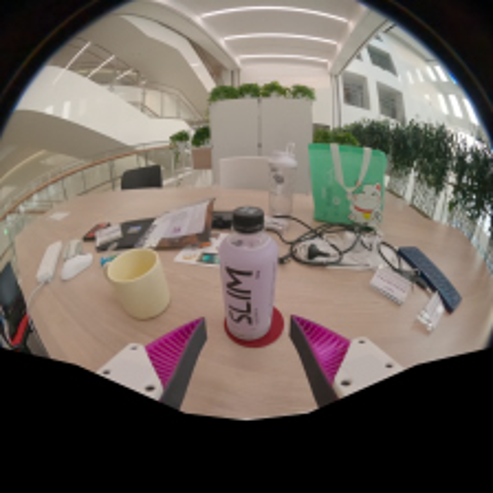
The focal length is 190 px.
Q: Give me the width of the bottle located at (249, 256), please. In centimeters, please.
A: 5.7 cm
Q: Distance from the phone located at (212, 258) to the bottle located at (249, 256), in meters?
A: 0.259 m
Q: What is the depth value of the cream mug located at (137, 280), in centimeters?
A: 23.3 cm
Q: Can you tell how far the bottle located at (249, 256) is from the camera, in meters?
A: 0.178 m
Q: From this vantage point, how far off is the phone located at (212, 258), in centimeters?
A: 42.3 cm
